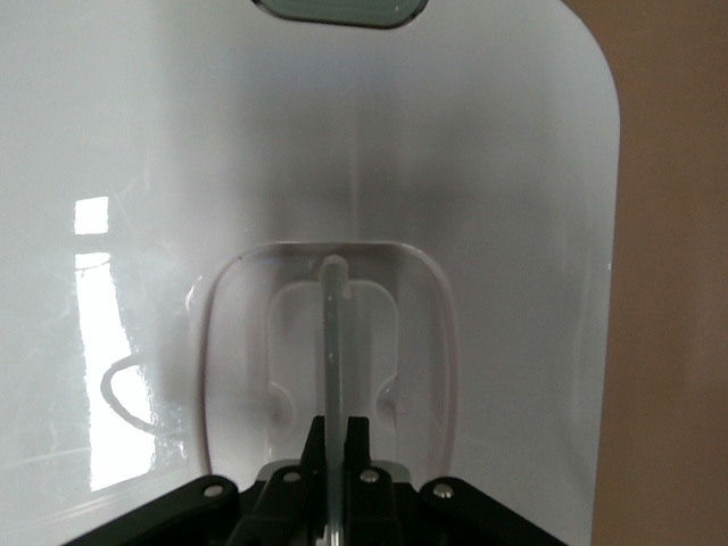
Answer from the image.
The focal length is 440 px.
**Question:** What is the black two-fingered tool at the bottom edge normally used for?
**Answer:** Gripping and holding objects

**Question:** Which sits in front relative to the camera, the spot at (660, 35) or the spot at (456, 360)? Format: JSON
**Answer:** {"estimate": "spot at (456, 360)"}

**Question:** the spot at (366, 226) or the spot at (135, 178) nearer to camera
Format: JSON
**Answer:** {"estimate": "spot at (135, 178)"}

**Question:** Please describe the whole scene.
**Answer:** A glossy white panel with a rounded corner fills most of the view, with a plain brown surface along the right side. A black gripper at the bottom reaches toward a narrow translucent bar in front of a rounded recess. Bright light reflects off the left side of the panel, and part of a gray-green piece shows at the top.

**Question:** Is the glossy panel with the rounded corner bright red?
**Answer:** No, the glossy panel is white.

